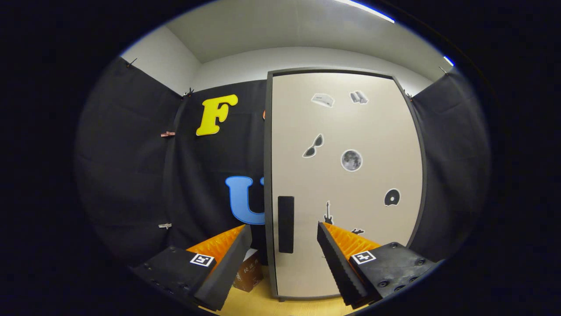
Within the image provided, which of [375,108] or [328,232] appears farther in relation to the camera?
[375,108]

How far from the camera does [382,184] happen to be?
0.749 ft

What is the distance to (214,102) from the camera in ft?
2.720

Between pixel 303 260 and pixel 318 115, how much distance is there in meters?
0.349

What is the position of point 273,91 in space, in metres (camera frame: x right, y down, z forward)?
(-0.025, -0.198, 0.303)

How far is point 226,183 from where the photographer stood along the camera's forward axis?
0.757 m

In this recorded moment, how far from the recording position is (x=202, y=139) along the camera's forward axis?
2.663ft

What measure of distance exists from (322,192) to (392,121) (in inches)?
9.39

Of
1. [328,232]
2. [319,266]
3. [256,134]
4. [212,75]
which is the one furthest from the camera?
[212,75]

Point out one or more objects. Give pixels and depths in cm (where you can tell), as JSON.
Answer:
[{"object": "cabinet door", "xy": [346, 175], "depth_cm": 24.7}, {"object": "wooden bench", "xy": [268, 305]}, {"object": "box", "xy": [249, 273]}]

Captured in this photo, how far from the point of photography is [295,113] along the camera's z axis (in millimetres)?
284

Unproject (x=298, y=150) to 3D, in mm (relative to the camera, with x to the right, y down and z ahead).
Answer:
(27, -29, 271)

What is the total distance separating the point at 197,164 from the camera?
2.628ft

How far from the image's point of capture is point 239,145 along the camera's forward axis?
773 mm

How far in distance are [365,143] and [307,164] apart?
125 mm

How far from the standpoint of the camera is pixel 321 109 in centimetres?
27.4

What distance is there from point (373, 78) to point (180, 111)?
1.221 meters

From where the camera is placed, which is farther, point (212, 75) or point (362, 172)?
point (212, 75)
